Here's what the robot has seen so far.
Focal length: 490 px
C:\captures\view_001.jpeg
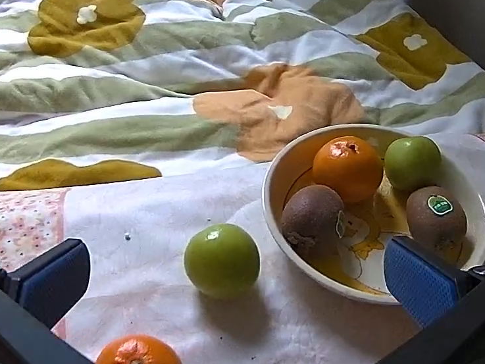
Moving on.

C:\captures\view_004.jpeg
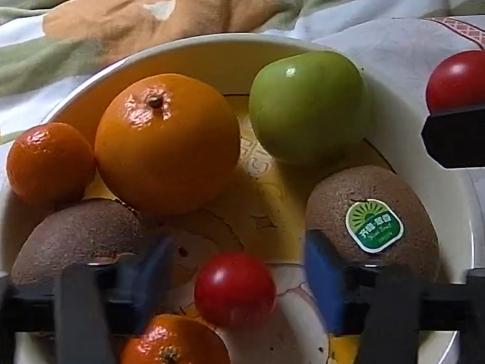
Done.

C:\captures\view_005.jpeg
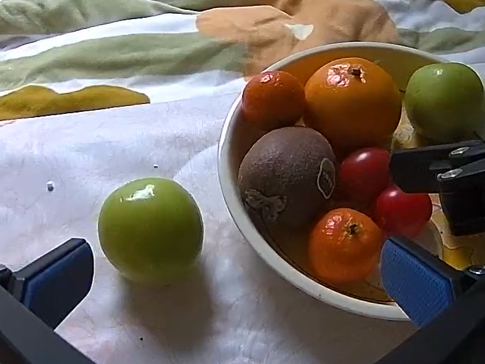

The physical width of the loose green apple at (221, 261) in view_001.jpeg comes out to 56 millimetres.
